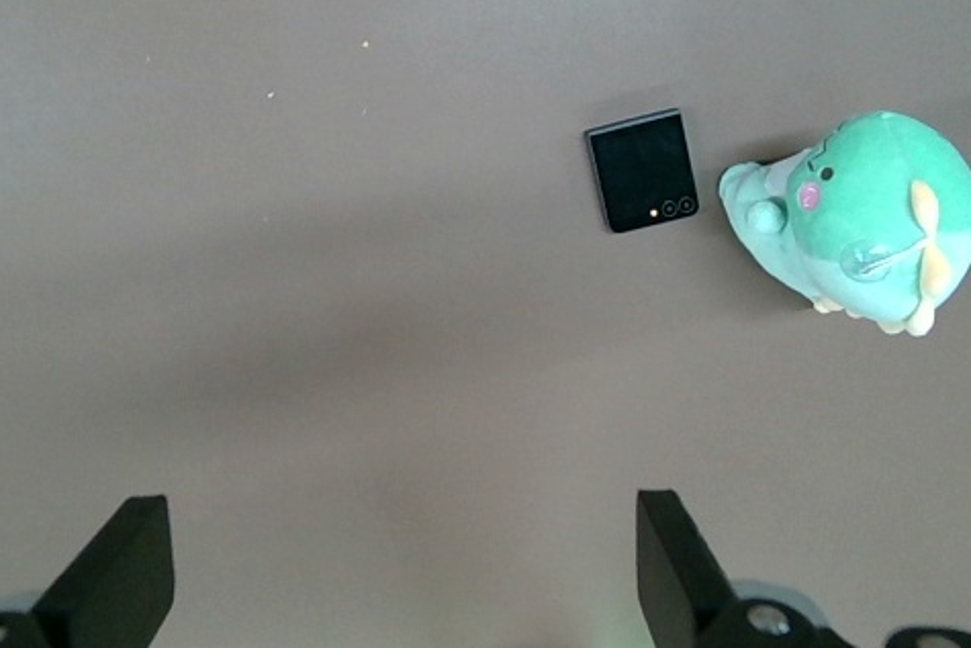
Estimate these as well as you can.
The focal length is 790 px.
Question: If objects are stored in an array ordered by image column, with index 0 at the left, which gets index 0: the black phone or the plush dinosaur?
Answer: The black phone

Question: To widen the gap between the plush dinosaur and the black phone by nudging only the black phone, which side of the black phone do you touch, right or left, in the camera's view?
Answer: Right

